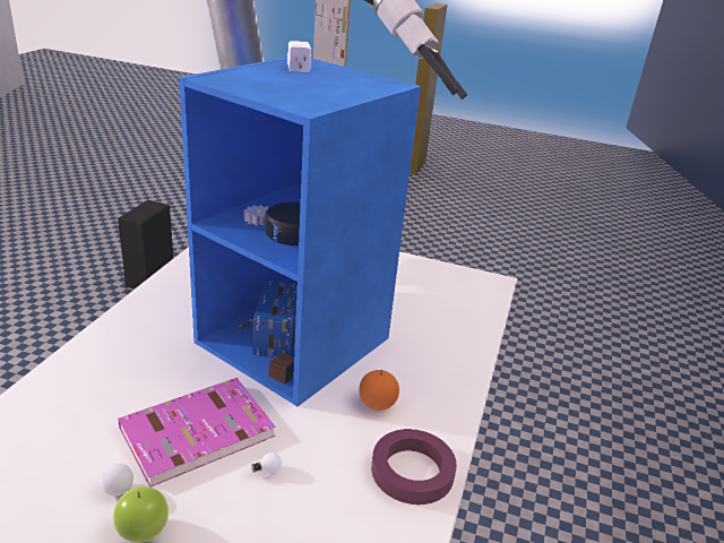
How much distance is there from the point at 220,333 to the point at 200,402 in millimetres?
186

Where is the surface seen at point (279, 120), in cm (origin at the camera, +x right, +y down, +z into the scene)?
(-13.4, -24.7, 106.8)

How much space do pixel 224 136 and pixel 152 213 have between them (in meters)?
1.72

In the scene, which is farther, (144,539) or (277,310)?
(277,310)

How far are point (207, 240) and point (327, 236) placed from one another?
0.24 metres

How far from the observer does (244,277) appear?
1142mm

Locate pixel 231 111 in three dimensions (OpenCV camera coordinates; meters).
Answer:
(-0.195, -0.239, 0.974)

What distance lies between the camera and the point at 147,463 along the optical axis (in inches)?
33.50

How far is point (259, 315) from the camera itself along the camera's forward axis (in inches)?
41.60

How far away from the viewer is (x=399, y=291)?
1314mm

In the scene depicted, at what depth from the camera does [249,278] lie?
1153 millimetres

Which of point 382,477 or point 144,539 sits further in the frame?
point 382,477

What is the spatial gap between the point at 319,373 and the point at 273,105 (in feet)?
1.38

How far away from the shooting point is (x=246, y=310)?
3.865 ft

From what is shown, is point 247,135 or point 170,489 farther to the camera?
point 247,135

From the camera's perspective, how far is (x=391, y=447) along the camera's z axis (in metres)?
0.91

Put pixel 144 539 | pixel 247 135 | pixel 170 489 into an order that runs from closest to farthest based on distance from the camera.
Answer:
pixel 144 539 < pixel 170 489 < pixel 247 135

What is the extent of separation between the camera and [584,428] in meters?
2.19

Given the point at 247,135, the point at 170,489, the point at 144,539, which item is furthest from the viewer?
the point at 247,135

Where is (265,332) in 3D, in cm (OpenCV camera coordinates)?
(-15.7, 9.8, 105.5)

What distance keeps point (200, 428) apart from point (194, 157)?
38.7 cm

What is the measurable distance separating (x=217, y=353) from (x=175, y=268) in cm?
31.0

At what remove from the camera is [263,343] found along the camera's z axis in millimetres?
1067
